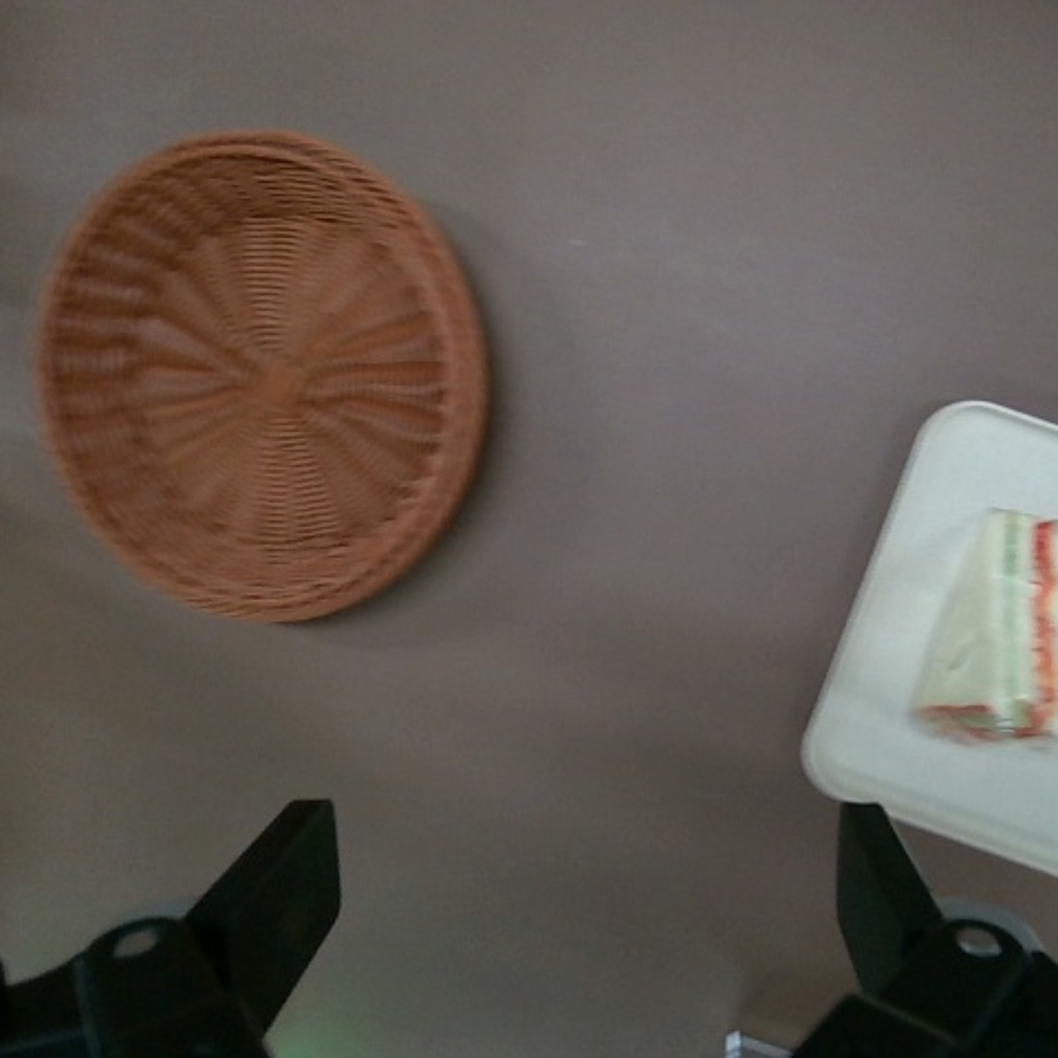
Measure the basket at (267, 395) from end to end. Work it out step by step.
Real span: about 29.1 cm
Edge pixels: (223, 134), (303, 617)
Span in pixels = sqrt((303 - 223)^2 + (617 - 134)^2) = 490 px
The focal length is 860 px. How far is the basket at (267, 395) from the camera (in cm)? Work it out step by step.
Depth = focal length * real span / span in pixels = 860 * 29.1 / 490 = 51.1 cm
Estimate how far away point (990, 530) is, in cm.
52.3
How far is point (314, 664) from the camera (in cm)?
58.5
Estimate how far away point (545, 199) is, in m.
0.535
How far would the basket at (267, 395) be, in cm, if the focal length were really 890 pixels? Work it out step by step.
Depth = focal length * real span / span in pixels = 890 * 29.1 / 490 = 52.9 cm
